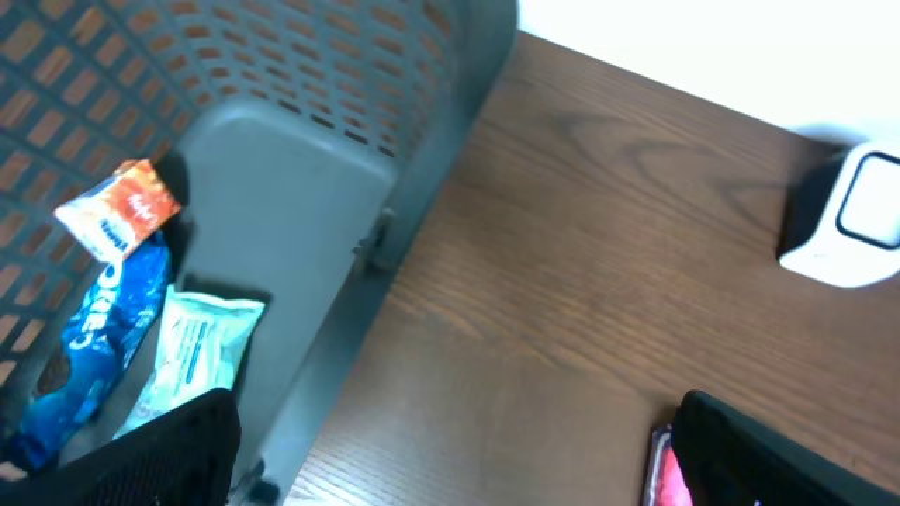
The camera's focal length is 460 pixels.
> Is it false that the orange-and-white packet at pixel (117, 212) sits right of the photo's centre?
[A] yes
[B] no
[A] yes
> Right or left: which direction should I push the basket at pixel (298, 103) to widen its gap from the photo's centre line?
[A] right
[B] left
[B] left
